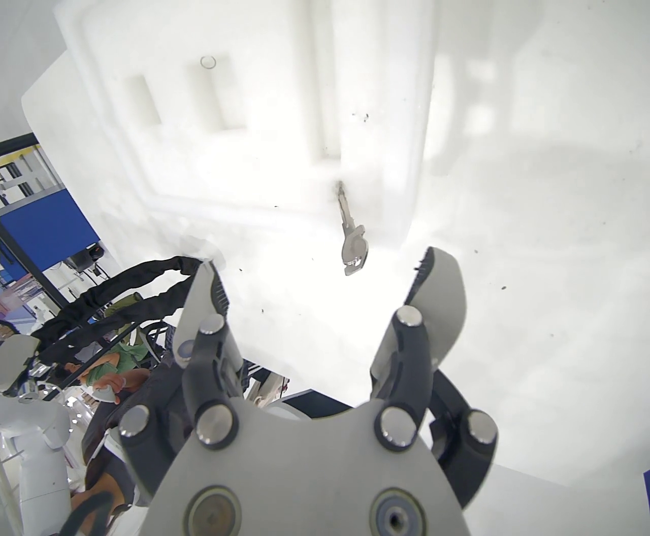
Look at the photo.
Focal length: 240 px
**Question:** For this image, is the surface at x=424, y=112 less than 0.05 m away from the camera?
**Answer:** nope

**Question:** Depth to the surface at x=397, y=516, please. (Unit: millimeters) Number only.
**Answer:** 43

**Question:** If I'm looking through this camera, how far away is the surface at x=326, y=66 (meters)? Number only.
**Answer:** 0.128

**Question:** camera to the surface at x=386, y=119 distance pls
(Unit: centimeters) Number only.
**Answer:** 12.3

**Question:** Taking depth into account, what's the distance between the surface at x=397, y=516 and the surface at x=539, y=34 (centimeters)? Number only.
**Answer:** 19.2

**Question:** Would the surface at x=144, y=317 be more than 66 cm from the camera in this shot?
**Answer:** nope

